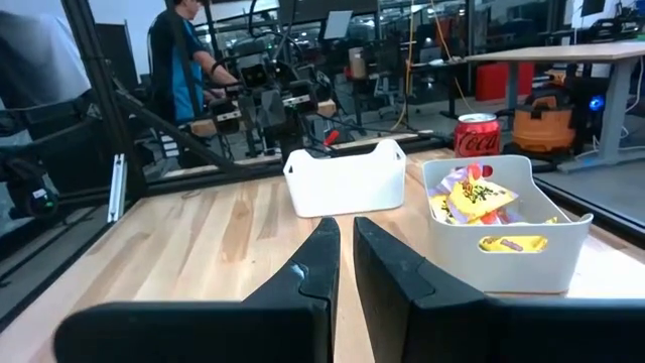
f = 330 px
In this picture, how far from the camera is pixel (518,148) (metres)?
=> 2.959
is pixel (466,85) further away than 5 metres from cam
Write 1 for yes and 0 for no.
=> 0
Along the viewing direction, how far away is pixel (302,114) (metres)?
=> 0.595
How far away from the viewer does the red soda can at (474,131) sit (metres)?
=> 0.493
